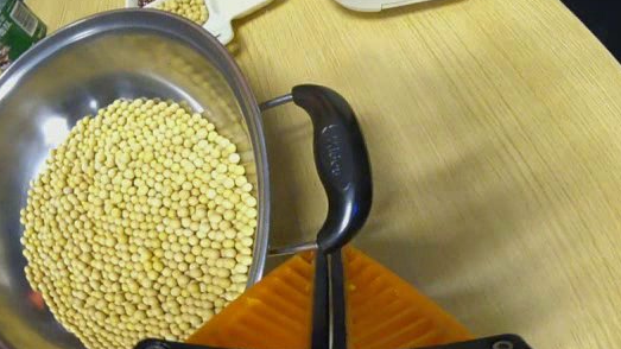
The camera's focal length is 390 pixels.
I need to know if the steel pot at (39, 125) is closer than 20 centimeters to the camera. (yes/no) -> No.
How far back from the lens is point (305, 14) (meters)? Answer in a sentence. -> From where the picture was taken, point (305, 14) is about 0.256 meters away.
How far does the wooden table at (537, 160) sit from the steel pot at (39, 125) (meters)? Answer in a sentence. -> The direct distance between the steel pot at (39, 125) and the wooden table at (537, 160) works out to 0.345 meters.
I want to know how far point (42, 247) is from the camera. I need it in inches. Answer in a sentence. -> Along the camera's viewing axis, point (42, 247) is 9.0 inches out.
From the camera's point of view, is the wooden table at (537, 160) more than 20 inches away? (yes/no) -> No.
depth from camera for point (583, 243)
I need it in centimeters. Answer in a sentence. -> Relative to the camera, point (583, 243) sits at a depth of 16.4 centimeters.
